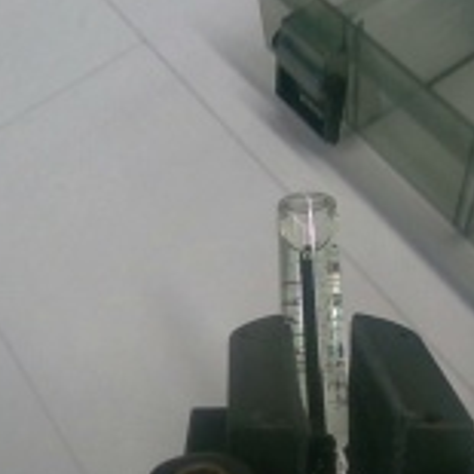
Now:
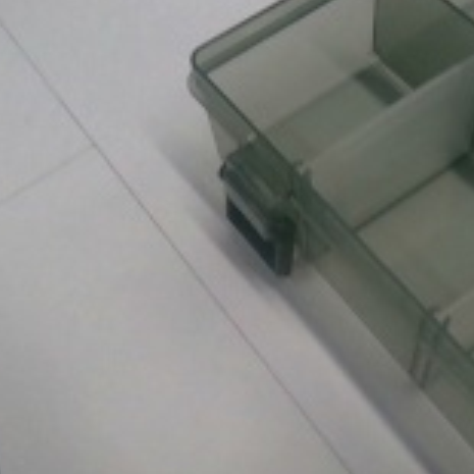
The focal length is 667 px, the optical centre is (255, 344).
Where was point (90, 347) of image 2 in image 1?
[147, 214]
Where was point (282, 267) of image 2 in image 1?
[331, 134]
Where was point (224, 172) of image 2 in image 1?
[277, 40]
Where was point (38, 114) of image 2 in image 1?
[90, 16]
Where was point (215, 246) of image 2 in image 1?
[264, 124]
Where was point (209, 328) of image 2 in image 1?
[260, 195]
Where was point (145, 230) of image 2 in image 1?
[196, 113]
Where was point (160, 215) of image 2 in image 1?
[210, 100]
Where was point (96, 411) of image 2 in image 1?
[155, 269]
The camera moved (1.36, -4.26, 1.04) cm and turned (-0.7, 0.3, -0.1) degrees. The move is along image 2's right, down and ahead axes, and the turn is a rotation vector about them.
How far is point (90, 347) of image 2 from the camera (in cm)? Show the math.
Same point in image 1: (147, 214)
Lens distortion: small
Corrected for the turn = (147, 214) rotated by (0.7, -0.3, 0.1) degrees = (143, 205)
Shift in y = 205 - 347 = -142 px
Pixels from centre = 205 - 344 = -139 px
Depth = (focal length · move down - pixels from centre · move ahead) / shift = (667 · (-4.26) - (-139) · 1.04) / (-142) = (-2841.42 - (-144.56)) / (-142) = -2696.86 / (-142) = 19.0 cm
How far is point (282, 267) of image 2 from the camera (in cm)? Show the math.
Same point in image 1: (331, 134)
Lens distortion: small
Corrected for the turn = (331, 134) rotated by (0.7, -0.3, 0.1) degrees = (328, 125)
Shift in y = 125 - 267 = -142 px
Pixels from centre = 125 - 344 = -219 px
Depth = (focal length · move down - pixels from centre · move ahead) / shift = (667 · (-4.26) - (-219) · 1.04) / (-142) = (-2841.42 - (-227.76)) / (-142) = -2613.66 / (-142) = 18.4 cm
